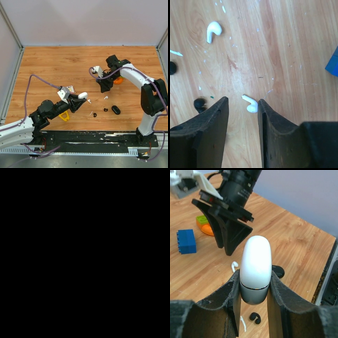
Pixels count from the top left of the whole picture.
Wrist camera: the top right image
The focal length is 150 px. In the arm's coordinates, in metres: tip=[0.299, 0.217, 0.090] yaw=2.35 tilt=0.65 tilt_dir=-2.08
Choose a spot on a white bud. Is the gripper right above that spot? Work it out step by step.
White bud: at (251, 106)
Going straight down, the gripper lands at: (255, 82)
Gap right in the image ≈ -0.005 m
Gap up in the image ≈ -0.035 m
Image right, in the arm's axes = (cos(yaw), sin(yaw)) = (cos(2.35), sin(2.35)) = (-0.703, 0.711)
Image up, in the arm's axes = (-sin(yaw), cos(yaw)) = (-0.711, -0.703)
Move = gap right × image right + gap up × image up = -0.005 × (-0.703, 0.711) + (-0.035) × (-0.711, -0.703) = (0.028, 0.021) m
Goal = tip + move = (0.299, 0.217) + (0.028, 0.021) = (0.327, 0.238) m
Length of the move = √(0.028² + 0.021²) = 0.035 m
Lined up (within 0.02 m)? 0.035 ≥ 0.02, so no
